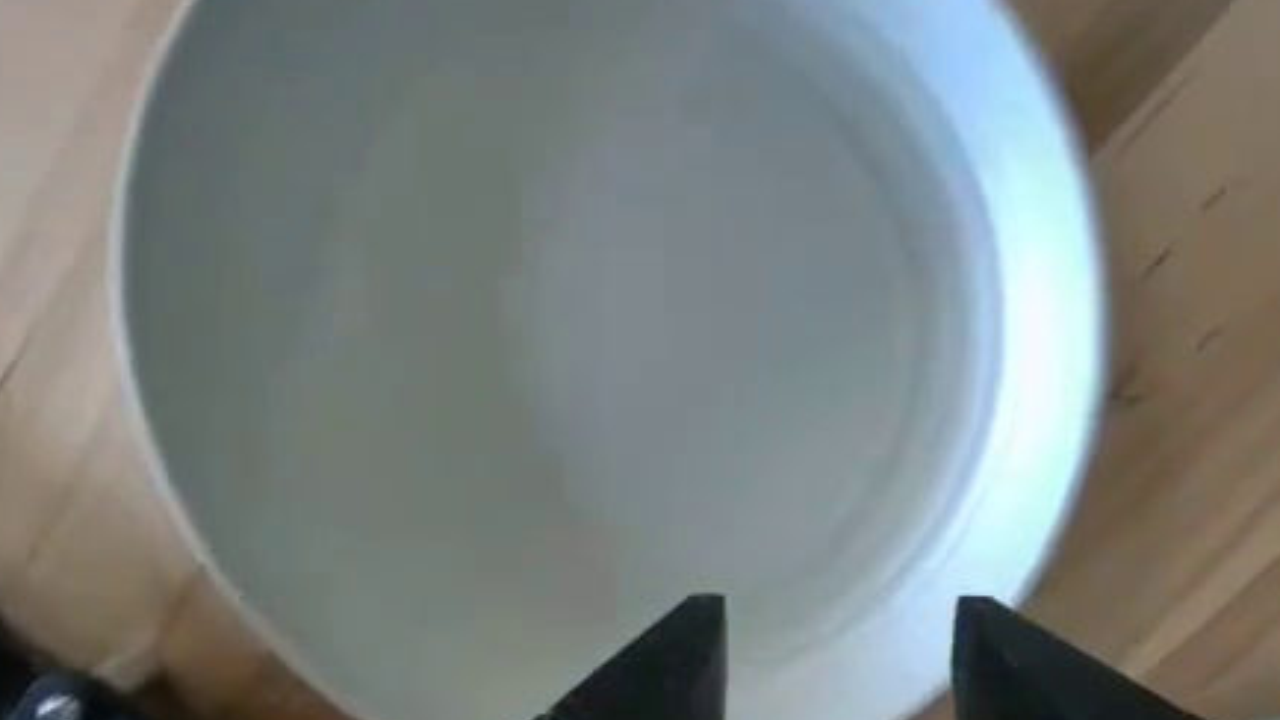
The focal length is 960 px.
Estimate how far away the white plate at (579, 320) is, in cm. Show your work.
Actual size: about 19.6 cm
Edges: (125, 364), (1104, 364)
Size in pixels = 1104 - 125 = 979 px
Depth = focal length * actual size / size in pixels = 960 * 19.6 / 979 = 19.2 cm
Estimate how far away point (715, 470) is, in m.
0.214
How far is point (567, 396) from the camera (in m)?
0.213
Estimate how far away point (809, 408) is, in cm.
20.7
